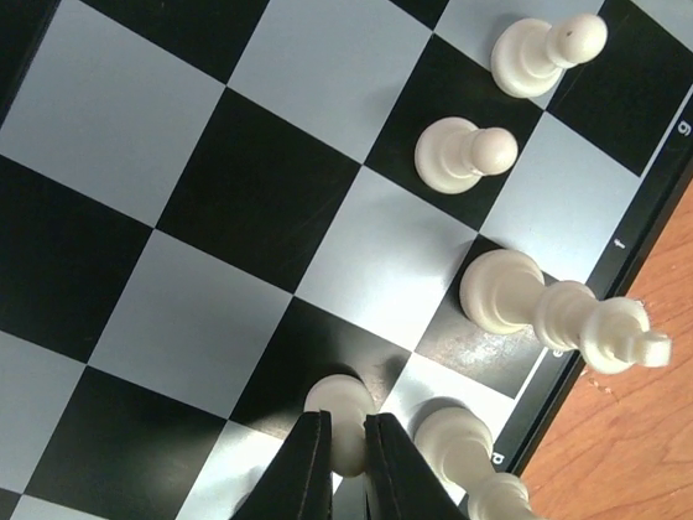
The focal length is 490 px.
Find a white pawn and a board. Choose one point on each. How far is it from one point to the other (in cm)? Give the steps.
White pawn: pixel (532, 53), depth ≈ 9.7 cm
Board: pixel (199, 228), depth ≈ 9.8 cm
Difference in the image plane ≈ 7.6 cm
Depth difference = 9.8 - 9.7 = 0.1 cm
Total distance = √(difference in the image plane² + depth difference²) = √(7.6² + 0.1²) = 7.6 cm
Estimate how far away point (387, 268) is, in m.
0.108
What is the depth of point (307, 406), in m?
0.106
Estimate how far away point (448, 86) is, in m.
0.104
